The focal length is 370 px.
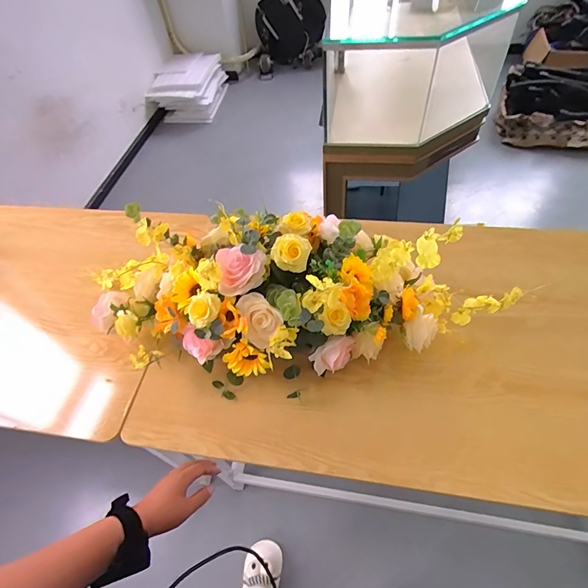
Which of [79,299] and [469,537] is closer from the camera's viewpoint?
[79,299]

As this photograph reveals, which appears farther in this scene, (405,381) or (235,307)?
(405,381)

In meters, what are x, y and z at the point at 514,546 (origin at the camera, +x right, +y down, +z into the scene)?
(0.691, 0.793, 1.171)

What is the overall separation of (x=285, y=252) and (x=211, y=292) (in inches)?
5.43

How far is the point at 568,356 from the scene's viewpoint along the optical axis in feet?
2.191

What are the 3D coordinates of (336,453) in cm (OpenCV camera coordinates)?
(7.0, 26.5, 61.8)

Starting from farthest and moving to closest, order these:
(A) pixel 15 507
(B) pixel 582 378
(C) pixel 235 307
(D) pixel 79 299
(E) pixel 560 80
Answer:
(E) pixel 560 80
(A) pixel 15 507
(D) pixel 79 299
(B) pixel 582 378
(C) pixel 235 307

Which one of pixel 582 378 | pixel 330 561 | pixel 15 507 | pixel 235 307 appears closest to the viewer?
pixel 235 307

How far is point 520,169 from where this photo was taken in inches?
95.23

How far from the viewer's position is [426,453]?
604mm

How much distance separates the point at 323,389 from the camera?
685 mm

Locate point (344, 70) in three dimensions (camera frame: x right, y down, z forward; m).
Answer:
(0.202, -0.890, 1.485)

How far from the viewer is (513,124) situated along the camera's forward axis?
2243 millimetres

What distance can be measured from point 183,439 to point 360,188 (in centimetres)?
228.8

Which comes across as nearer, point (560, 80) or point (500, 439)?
point (500, 439)

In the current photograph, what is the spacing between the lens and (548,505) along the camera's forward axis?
1.793 feet

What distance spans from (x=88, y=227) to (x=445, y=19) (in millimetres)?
1975

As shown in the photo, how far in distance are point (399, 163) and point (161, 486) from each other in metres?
1.152

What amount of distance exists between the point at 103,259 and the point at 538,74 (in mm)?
2573

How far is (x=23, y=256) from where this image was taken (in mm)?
987

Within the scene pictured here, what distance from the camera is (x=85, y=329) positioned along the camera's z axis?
80.2 centimetres

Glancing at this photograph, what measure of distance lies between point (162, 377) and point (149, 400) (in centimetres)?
4.6

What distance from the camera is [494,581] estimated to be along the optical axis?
1170mm
